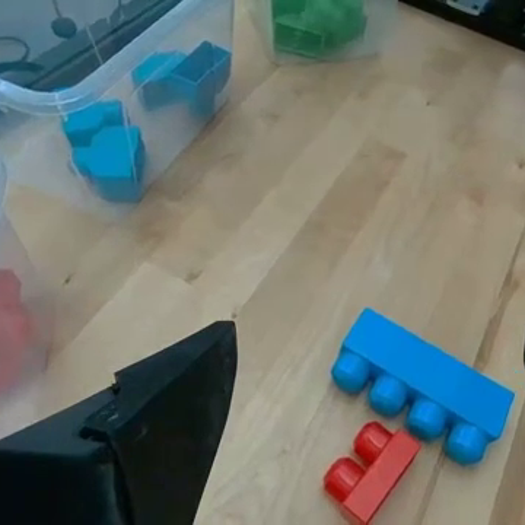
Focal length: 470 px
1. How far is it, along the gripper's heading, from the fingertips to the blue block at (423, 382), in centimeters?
20.0 centimeters
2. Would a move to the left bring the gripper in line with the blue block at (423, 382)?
no
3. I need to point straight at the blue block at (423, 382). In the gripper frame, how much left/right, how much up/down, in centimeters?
5.6 centimeters to the right, 14.1 centimeters down
